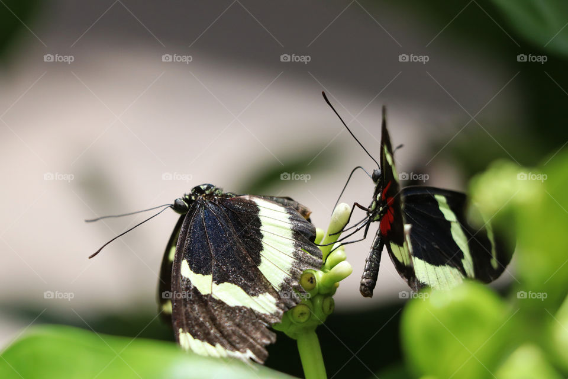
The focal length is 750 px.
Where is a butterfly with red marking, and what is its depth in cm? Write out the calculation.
Location: (424, 230)
Edge pixels: (323, 93), (491, 280)
Size in pixels = √((491 − 323)² + (280 − 93)²) = 251 px
Real size ≈ 6.5 cm
Distance from the camera = focal length × real size / size in pixels = 750 × 6.5 / 251 = 19.4 cm
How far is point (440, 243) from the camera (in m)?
0.19
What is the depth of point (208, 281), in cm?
16.6
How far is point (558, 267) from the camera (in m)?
0.19
